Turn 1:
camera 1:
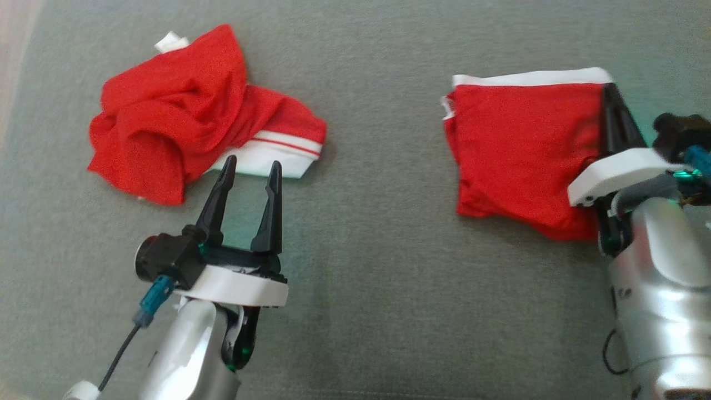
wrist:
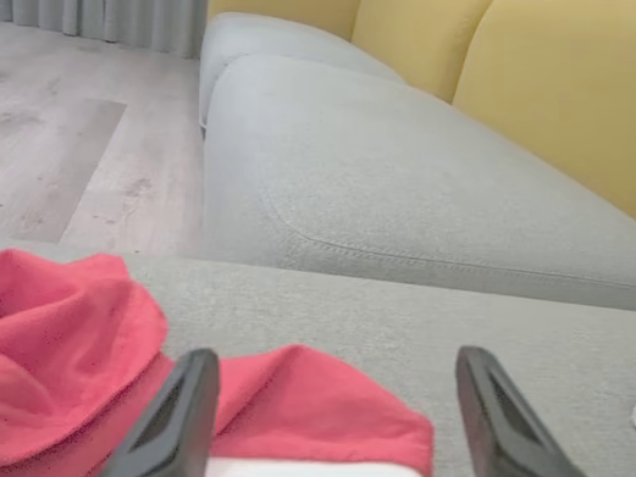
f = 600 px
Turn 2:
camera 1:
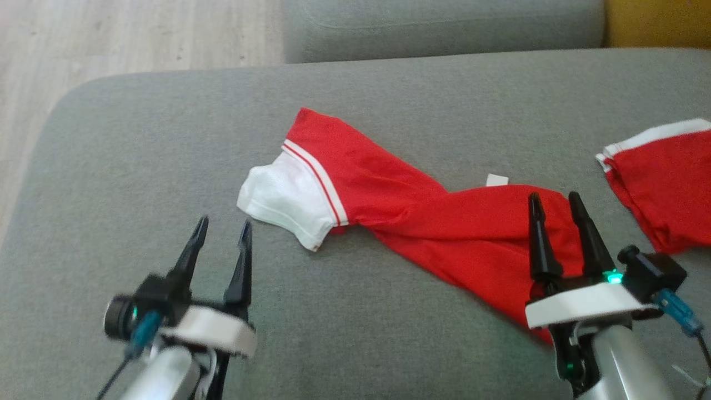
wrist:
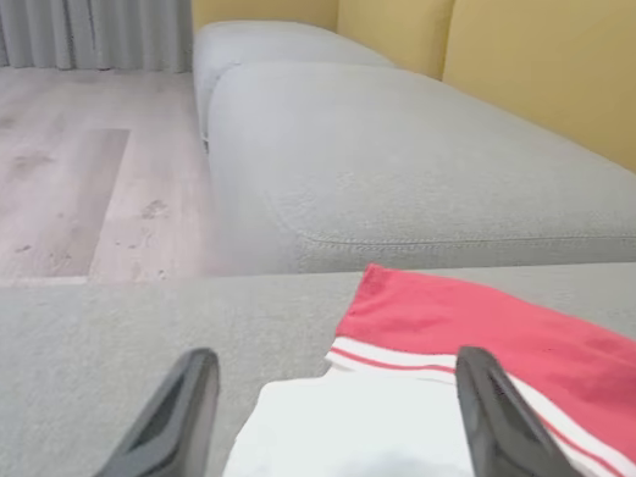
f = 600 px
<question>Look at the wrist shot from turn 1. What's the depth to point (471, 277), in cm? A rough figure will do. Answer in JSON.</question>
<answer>{"value_cm": 58}</answer>
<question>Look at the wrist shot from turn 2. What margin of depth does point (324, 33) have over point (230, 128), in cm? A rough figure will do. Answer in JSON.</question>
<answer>{"value_cm": 121}</answer>
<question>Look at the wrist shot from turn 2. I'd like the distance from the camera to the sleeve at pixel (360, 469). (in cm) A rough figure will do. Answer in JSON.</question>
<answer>{"value_cm": 21}</answer>
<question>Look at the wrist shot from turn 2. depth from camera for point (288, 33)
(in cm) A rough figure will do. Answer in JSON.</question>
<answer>{"value_cm": 217}</answer>
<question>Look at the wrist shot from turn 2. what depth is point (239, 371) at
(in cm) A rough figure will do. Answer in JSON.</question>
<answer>{"value_cm": 30}</answer>
